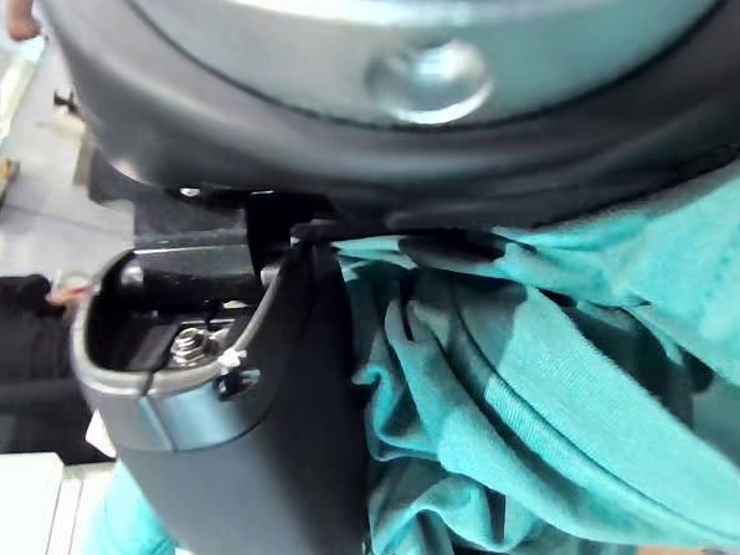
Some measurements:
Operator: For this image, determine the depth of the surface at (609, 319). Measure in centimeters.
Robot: 6.4 cm.
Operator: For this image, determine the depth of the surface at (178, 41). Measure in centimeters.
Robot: 4.8 cm.
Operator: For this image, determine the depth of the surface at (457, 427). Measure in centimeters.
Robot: 6.9 cm.
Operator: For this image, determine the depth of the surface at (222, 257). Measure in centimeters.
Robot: 6.5 cm.
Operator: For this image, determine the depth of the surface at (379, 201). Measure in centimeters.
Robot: 6.2 cm.
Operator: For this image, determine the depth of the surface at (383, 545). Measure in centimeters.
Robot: 8.4 cm.
